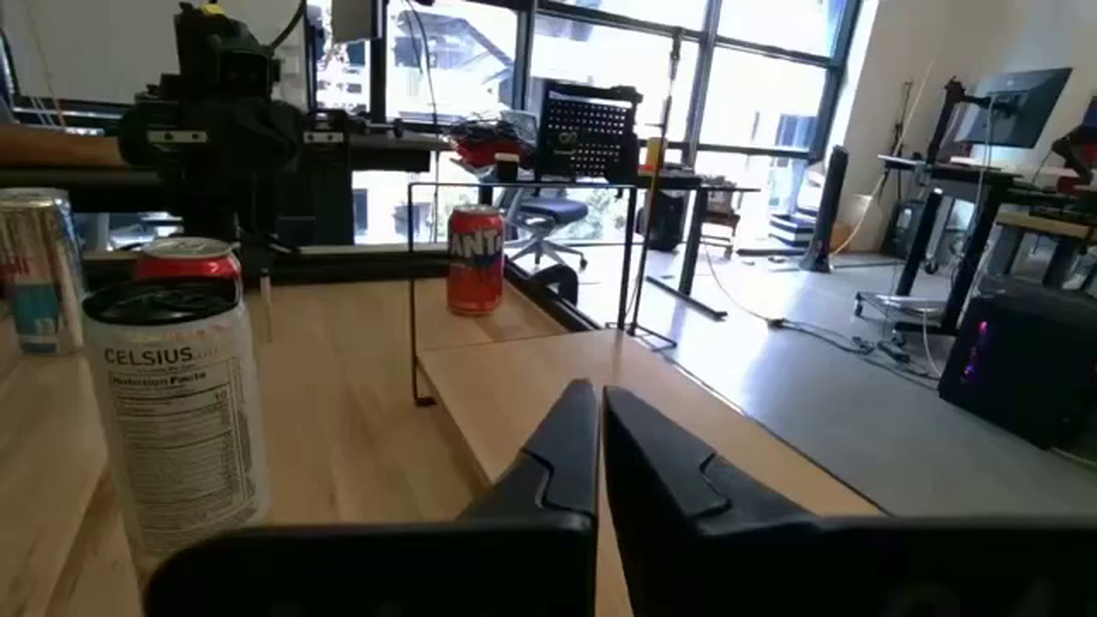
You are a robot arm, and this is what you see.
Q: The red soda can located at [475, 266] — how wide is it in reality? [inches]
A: 2.4 inches
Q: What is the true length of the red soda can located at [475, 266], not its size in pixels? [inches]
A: 4.9 inches
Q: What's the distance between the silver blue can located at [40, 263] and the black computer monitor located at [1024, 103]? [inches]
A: 140.0 inches
